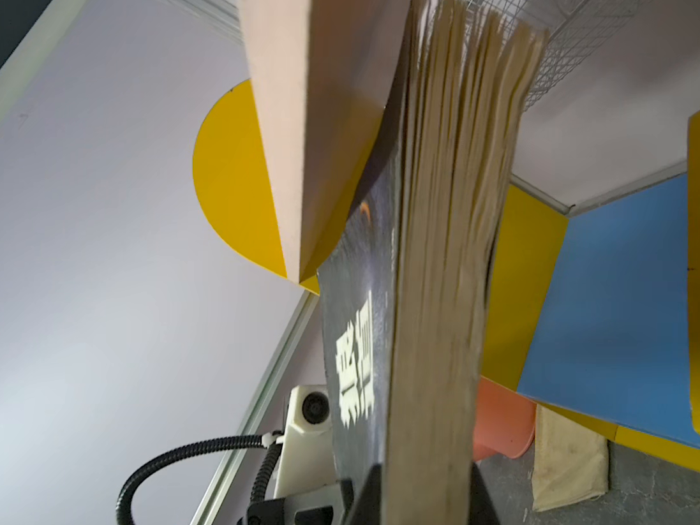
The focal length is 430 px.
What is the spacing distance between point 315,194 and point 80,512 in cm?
76.9

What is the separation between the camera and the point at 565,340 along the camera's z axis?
0.393 metres

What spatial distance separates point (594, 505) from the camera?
1.500ft

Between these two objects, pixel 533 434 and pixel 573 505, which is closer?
pixel 573 505

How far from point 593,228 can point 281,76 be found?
0.435 m

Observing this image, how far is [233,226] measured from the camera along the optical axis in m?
0.423

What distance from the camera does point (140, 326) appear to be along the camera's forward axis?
75.7 cm

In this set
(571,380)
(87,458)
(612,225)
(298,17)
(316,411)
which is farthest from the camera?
(87,458)

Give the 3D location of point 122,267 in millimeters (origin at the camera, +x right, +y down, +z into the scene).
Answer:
(-354, 5, 761)

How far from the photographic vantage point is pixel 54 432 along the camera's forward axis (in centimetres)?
73.6

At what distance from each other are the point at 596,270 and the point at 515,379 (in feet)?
0.453

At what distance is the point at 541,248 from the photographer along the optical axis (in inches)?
18.35

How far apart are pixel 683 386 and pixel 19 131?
0.932 metres

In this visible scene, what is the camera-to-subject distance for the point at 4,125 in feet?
2.514

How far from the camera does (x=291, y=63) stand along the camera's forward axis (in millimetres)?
74

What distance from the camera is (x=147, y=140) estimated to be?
30.84 inches

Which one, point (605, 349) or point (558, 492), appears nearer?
point (605, 349)

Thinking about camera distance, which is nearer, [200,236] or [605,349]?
[605,349]

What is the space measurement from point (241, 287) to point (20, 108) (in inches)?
17.11

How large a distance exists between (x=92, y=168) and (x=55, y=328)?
0.241 metres

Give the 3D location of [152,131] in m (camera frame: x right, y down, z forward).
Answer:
(-0.326, -0.211, 0.785)

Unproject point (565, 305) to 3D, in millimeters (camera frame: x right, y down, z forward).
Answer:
(222, 41, 413)

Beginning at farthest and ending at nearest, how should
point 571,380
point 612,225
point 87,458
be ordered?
point 87,458 > point 612,225 > point 571,380
